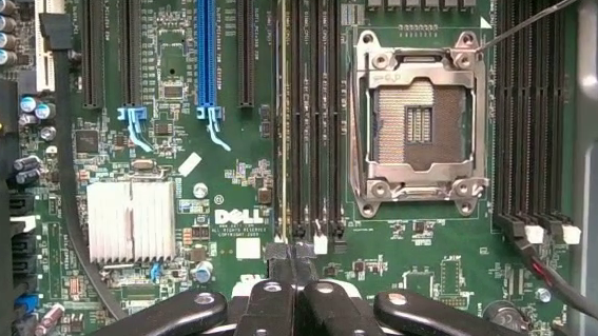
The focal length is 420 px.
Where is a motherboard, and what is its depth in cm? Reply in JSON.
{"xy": [284, 80], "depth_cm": 22.3}
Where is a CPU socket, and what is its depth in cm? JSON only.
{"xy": [418, 99], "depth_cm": 22.9}
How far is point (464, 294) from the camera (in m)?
0.24
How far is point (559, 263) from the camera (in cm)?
24.0
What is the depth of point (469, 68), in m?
0.23
